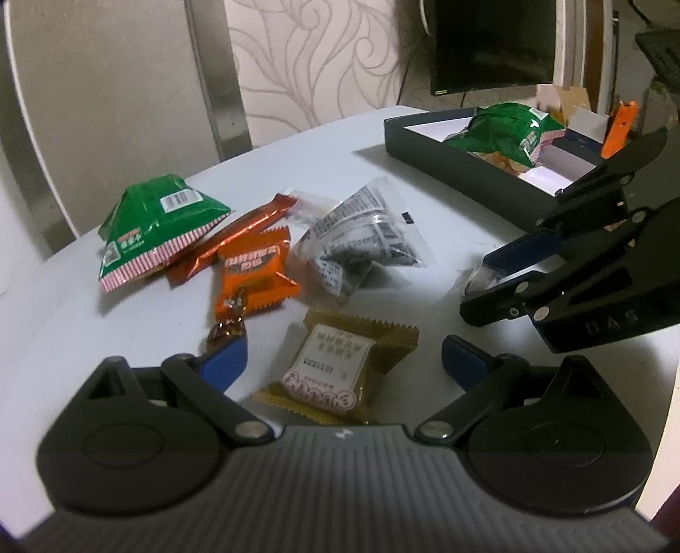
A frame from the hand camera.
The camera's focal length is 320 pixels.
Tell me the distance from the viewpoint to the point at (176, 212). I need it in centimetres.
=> Depth: 20.4 cm.
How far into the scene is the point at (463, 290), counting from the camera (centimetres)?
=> About 18.6 cm.
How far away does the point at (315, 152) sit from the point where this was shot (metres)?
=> It's roughly 0.380 m from the lens.
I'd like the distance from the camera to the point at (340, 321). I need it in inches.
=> Around 5.8 in.
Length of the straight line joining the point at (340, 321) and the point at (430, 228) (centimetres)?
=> Around 12.6 cm.
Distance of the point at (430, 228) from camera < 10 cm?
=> No.
